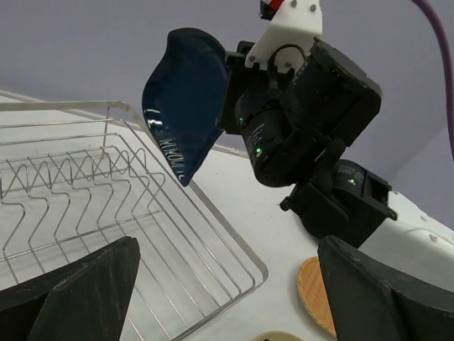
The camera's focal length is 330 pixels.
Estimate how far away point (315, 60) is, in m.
0.24
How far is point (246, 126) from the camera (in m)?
0.31
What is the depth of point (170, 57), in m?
0.45
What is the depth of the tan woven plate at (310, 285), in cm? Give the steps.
Actual size ≈ 12.6 cm
Opposite edges: (305, 261), (320, 326)
Size in pixels = √((320 - 305)² + (326 - 261)²) = 67 px
Depth = focal length · actual size / size in pixels = 330 · 12.6 / 67 = 62.1 cm
